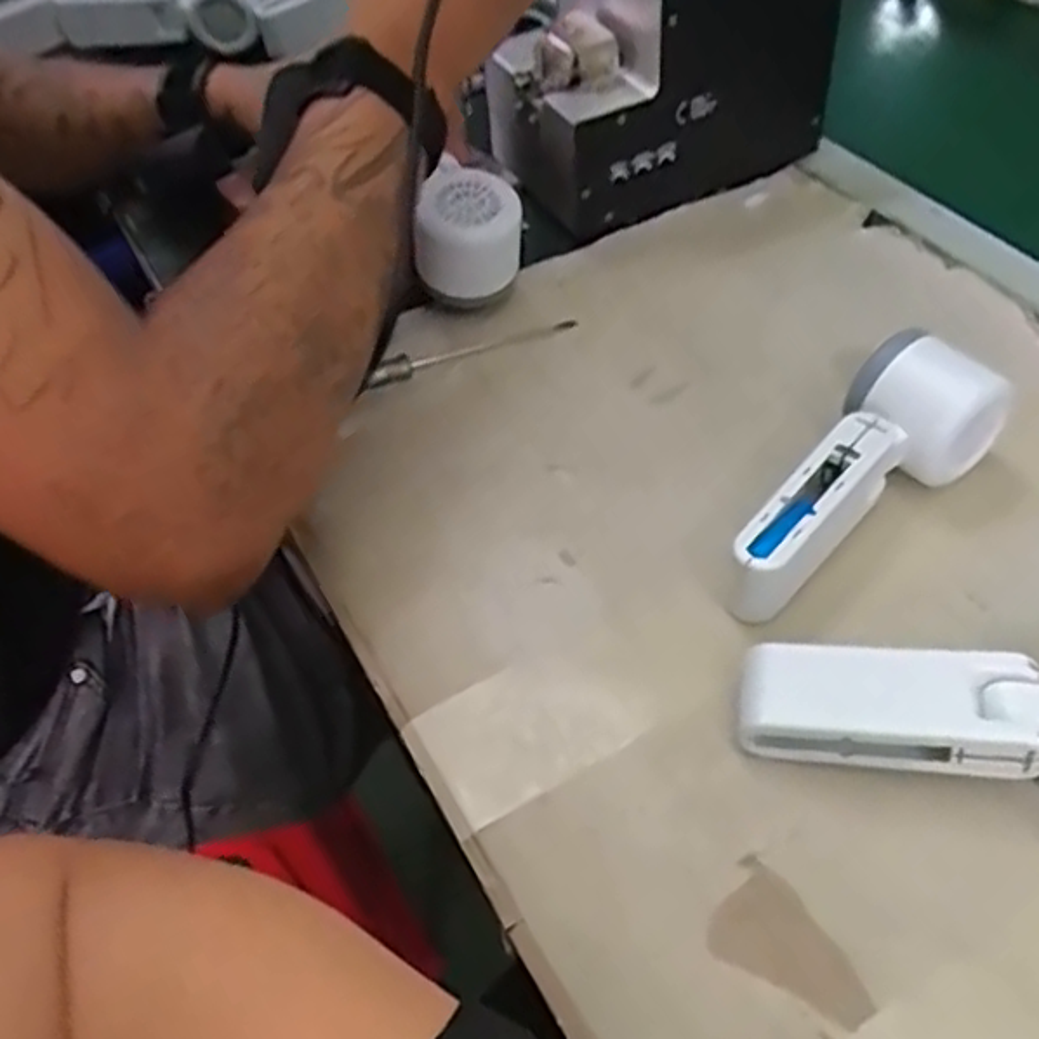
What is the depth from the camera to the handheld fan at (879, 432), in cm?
42.5
